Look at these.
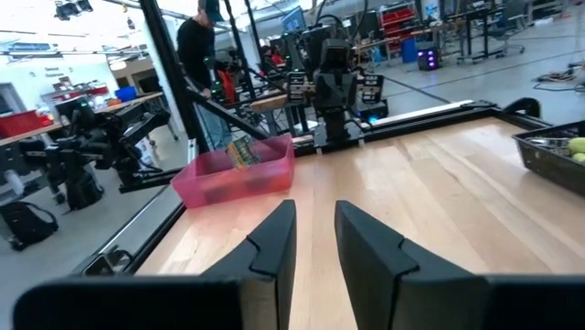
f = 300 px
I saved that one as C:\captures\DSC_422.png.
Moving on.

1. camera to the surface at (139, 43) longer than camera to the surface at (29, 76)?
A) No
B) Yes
B
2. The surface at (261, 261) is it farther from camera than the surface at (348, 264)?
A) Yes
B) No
B
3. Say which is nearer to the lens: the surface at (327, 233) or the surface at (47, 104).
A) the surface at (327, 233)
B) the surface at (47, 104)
A
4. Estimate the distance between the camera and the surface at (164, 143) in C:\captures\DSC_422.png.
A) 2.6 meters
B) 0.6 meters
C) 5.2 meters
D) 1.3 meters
C
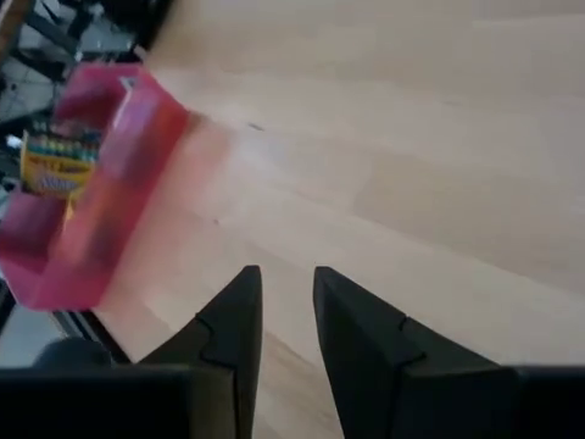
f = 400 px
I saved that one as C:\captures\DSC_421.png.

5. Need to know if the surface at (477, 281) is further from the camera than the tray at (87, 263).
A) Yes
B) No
B
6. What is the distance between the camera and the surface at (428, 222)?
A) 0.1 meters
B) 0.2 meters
B
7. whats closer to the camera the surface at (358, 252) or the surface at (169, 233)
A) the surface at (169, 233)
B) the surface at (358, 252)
B
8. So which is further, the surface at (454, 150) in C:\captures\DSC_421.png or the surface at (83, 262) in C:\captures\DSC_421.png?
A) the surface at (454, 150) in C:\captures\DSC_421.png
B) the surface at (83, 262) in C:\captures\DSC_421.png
B
